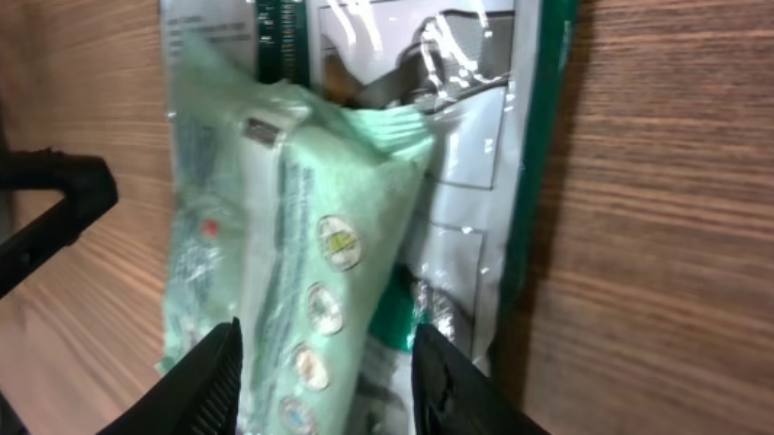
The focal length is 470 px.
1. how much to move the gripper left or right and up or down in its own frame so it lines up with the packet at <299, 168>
0.6 cm left / 2.7 cm up
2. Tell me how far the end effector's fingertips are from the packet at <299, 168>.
3.8 cm
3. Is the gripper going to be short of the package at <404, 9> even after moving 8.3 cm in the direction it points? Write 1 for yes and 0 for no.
0
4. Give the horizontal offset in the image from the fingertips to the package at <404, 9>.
1.7 cm right
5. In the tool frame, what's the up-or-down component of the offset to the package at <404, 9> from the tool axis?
6.1 cm up
